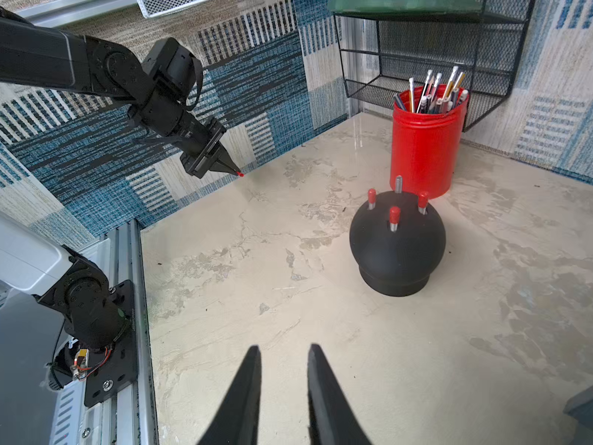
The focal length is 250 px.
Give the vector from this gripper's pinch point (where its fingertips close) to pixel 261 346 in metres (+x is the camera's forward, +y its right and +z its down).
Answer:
(0.252, -0.046, 0.112)

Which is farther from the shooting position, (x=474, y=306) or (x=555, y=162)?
(x=555, y=162)

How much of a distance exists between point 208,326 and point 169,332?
6.8 centimetres

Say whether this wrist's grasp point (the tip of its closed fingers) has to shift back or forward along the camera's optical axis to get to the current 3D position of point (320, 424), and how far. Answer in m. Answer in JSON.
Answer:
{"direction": "back", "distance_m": 0.026}

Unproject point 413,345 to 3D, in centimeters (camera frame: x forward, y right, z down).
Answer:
(31.6, 14.2, 14.1)

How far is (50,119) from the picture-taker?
469mm

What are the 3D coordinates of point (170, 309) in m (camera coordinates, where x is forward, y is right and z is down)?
(0.422, -0.219, 0.139)

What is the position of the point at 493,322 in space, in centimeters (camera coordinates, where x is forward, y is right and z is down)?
(31.6, 23.8, 11.3)

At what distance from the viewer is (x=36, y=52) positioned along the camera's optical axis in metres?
0.231

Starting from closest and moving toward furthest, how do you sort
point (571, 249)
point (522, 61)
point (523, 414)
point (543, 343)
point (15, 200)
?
point (523, 414) → point (543, 343) → point (571, 249) → point (522, 61) → point (15, 200)

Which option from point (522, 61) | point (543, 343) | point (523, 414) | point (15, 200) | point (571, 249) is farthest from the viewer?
point (15, 200)

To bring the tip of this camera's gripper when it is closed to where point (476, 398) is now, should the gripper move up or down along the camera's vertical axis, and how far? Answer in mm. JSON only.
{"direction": "down", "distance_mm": 121}

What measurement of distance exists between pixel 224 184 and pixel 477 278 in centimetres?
61.7

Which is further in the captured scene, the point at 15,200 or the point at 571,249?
the point at 15,200

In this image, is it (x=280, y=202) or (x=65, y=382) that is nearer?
(x=65, y=382)

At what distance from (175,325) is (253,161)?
475 mm

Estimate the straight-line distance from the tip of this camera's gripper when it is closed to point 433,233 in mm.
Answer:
268

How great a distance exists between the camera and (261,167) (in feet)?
2.245

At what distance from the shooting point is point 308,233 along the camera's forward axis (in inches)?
18.83

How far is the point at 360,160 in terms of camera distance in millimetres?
605

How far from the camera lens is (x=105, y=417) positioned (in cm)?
32.2

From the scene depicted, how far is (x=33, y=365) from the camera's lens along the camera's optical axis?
39.5cm

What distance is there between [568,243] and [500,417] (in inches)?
10.10

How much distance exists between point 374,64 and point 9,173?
0.878 m

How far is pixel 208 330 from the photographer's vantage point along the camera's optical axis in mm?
381

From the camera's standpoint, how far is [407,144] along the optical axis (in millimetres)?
423

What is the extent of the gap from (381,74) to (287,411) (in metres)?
0.744
